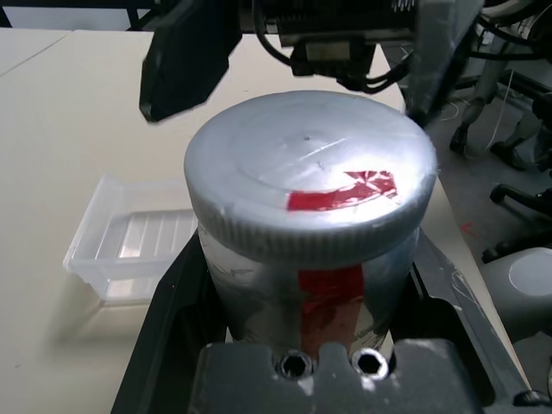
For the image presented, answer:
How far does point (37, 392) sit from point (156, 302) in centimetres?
16.4

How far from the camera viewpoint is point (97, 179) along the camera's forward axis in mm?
317

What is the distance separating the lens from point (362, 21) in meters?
0.14

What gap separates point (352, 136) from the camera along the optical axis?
0.08m

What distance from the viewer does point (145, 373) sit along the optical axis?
0.07 meters

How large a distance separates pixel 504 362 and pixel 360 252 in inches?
1.37

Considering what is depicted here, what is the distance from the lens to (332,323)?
0.08 metres

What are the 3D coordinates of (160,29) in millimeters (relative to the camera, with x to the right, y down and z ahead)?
(-41, -61, 115)

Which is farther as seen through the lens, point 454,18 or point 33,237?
point 33,237

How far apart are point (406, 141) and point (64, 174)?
335 mm

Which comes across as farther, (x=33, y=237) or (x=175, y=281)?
(x=33, y=237)

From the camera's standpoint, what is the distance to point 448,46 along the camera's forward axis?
9.6 centimetres

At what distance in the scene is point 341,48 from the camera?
0.491 feet

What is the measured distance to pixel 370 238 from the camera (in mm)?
61

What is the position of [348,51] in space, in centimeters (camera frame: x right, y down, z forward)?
(3.1, -7.0, 15.0)

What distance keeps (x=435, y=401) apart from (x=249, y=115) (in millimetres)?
72

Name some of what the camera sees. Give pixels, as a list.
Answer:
- box (129, 245)
